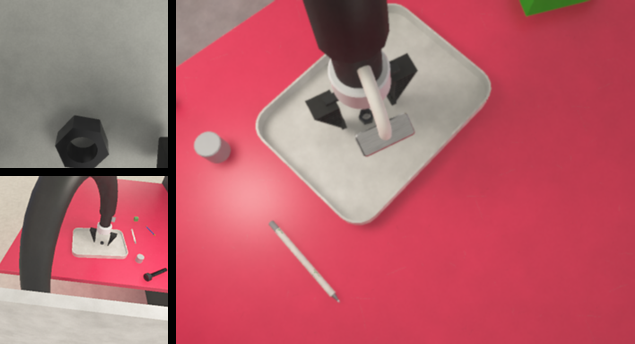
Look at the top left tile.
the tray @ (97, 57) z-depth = 10.7 cm
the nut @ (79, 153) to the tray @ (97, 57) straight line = 4.3 cm
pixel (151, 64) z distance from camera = 10.8 cm
